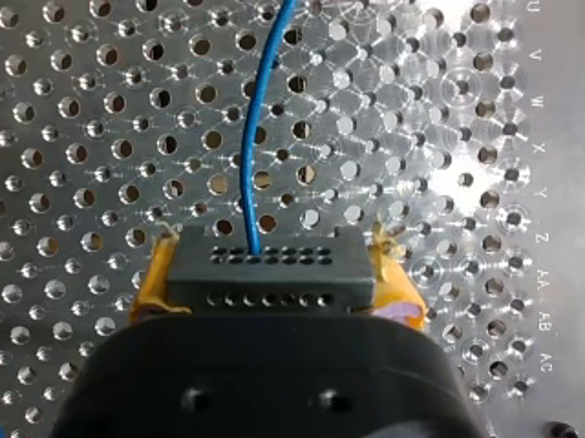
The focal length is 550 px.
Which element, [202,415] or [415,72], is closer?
[202,415]

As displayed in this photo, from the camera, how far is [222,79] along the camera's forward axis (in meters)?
0.239

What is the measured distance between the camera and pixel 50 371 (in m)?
0.254

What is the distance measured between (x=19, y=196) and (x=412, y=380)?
0.219m

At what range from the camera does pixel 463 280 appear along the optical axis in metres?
0.256

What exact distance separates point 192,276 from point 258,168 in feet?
0.458

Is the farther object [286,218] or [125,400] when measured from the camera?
[286,218]

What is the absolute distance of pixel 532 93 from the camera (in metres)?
0.246

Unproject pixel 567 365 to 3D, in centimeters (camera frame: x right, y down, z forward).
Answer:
(12.9, 6.9, 26.4)

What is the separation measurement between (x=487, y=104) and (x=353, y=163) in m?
0.064

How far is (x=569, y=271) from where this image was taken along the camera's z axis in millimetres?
258

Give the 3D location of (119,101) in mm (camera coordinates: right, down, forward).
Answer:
(-77, -52, 241)

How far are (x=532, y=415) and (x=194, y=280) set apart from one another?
222 millimetres

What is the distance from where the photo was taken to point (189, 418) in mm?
69

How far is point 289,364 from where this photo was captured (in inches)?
3.04

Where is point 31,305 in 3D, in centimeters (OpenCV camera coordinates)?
(-12.1, 4.0, 24.9)

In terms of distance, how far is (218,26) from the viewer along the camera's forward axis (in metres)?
0.236

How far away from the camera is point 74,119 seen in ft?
0.783

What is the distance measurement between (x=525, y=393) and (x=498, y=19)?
0.172 meters

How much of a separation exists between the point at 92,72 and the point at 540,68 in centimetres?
19.5

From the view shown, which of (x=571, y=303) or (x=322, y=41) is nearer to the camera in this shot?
(x=322, y=41)

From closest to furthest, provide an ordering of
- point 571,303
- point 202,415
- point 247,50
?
point 202,415 → point 247,50 → point 571,303

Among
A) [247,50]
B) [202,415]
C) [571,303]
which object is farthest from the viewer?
[571,303]
